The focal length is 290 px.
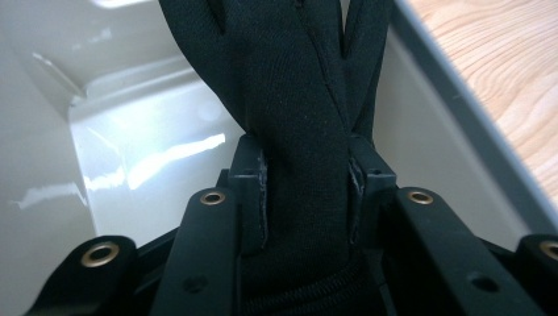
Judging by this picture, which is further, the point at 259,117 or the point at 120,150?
the point at 120,150

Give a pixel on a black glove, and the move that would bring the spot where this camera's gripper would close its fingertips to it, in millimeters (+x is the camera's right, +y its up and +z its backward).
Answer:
[296, 132], offset (-5, 10, 24)

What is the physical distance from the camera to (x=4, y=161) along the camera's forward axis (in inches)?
6.30

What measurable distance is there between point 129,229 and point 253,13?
14.2 centimetres

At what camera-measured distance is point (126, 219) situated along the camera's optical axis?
16.8cm

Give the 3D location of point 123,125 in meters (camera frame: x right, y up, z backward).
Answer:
(-0.103, 0.021, -0.187)

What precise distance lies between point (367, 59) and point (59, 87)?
0.191 m

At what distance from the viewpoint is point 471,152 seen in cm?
12.5

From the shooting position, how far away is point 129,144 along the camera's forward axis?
18.3 centimetres

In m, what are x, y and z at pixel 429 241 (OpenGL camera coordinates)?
(0.032, -0.018, -0.060)

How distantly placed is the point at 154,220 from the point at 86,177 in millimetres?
51

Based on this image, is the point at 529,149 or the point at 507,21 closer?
the point at 529,149

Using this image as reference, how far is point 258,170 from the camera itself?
0.084 meters

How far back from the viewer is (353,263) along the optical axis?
0.093m

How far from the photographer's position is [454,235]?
0.203 ft

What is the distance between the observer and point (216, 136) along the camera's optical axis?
0.630ft

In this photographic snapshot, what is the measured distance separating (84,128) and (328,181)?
0.172 metres

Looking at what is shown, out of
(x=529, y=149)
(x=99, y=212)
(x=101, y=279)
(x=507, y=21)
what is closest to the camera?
(x=101, y=279)
